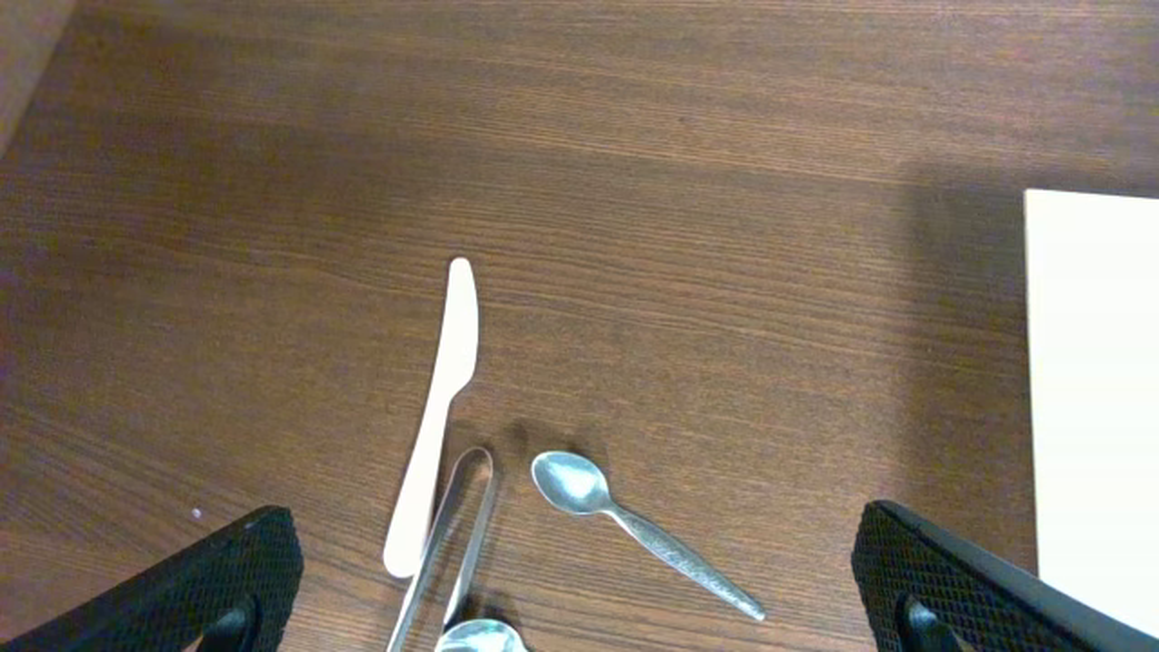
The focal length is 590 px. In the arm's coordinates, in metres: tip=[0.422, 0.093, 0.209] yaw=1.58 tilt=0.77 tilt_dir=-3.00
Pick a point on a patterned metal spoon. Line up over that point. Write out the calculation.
Patterned metal spoon: at (632, 526)
Going straight down, the gripper lands at: (632, 518)
Offset right in the picture ~ 0.000 m
Offset up in the picture ~ -0.004 m
Picture right, in the arm's axes = (cos(yaw), sin(yaw)) = (cos(1.58), sin(1.58)) = (-0.009, 1.000)
Picture up, in the arm's axes = (-sin(yaw), cos(yaw)) = (-1.000, -0.009)
Move = offset right * picture right + offset up * picture up = 0.000 * (-0.009, 1.000) + (-0.004) * (-1.000, -0.009) = (0.004, 0.000) m
New position = tip + move = (0.422, 0.093) + (0.004, 0.000) = (0.426, 0.093) m
Distance to move = sqrt(0.004**2 + 0.000**2) = 0.004 m
Already lined up (within 0.02 m)? 0.004 < 0.02, so yes
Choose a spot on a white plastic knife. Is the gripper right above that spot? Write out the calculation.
White plastic knife: at (435, 417)
Going straight down, the gripper lands at: (632, 518)
Offset right in the picture ~ -0.110 m
Offset up in the picture ~ 0.053 m
Picture right, in the arm's axes = (cos(yaw), sin(yaw)) = (cos(1.58), sin(1.58)) = (-0.009, 1.000)
Picture up, in the arm's axes = (-sin(yaw), cos(yaw)) = (-1.000, -0.009)
Move = offset right * picture right + offset up * picture up = -0.110 * (-0.009, 1.000) + 0.053 * (-1.000, -0.009) = (-0.052, -0.110) m
New position = tip + move = (0.422, 0.093) + (-0.052, -0.110) = (0.370, -0.017) m
Distance to move = sqrt((-0.052)**2 + (-0.110)**2) = 0.122 m
Lined up (within 0.02 m)? 0.122 >= 0.02, so no
